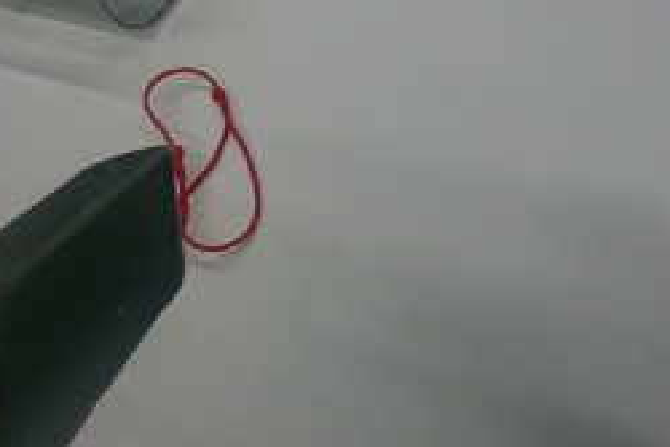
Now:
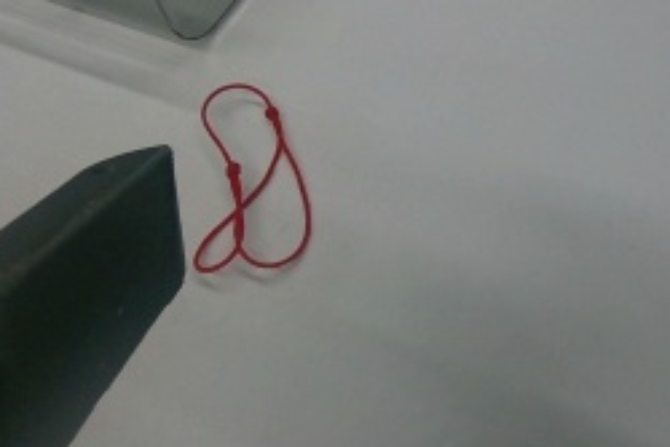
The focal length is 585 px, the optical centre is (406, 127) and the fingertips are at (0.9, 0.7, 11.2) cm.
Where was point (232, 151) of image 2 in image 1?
[176, 135]
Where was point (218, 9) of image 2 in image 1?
out of view
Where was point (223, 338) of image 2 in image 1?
[168, 328]
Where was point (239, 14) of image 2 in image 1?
[186, 2]
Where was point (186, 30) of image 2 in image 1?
[128, 20]
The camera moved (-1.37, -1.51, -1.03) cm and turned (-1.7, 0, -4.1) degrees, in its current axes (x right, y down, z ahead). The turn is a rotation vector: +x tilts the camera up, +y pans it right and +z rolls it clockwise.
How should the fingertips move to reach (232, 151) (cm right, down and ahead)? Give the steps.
In image 1: (176, 135)
Lens distortion: small
Corrected for the turn = (176, 135) rotated by (1.7, 0, 4.1) degrees = (177, 101)
Parallax in x = 177 − 232 = -55 px
Pixels from centre = 177 − 406 = -229 px
Depth = (focal length × move right − pixels from centre × move ahead) ÷ parallax = (585 × (-1.37) − (-229) × (-1.03)) ÷ (-55) = (-801.45 − 235.87) ÷ (-55) = -1037.32 ÷ (-55) = 18.9 cm
Right of the camera = (x − centre x) × depth ÷ focal length = (232 − 406) × 18.9 ÷ 585 = -5.6 cm
Down from the camera = (y − centre y) × depth ÷ focal length = (151 − 127) × 18.9 ÷ 585 = 0.8 cm
Offset = (right, down, depth) − fingertips = (-5.6, 0.8, 18.9) − (0.9, 0.7, 11.2) = (-6.5, 0.1, 7.7) cm
Between the fingers? no
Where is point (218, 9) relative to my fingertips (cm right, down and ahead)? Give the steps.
In image 1: out of view, so can't triangulate
Estimated depth ≈ 21.9 cm
Right of the camera = (x − centre x) × depth ÷ focal length = (218 − 406) × 21.9 ÷ 585 = -7.0 cm
Down from the camera = (y − centre y) × depth ÷ focal length = (9 − 127) × 21.9 ÷ 585 = -4.4 cm
Offset = (right, down, depth) − fingertips = (-7.0, -4.4, 21.9) − (0.9, 0.7, 11.2) = (-7.9, -5.1, 10.7) cm
Between the fingers? no
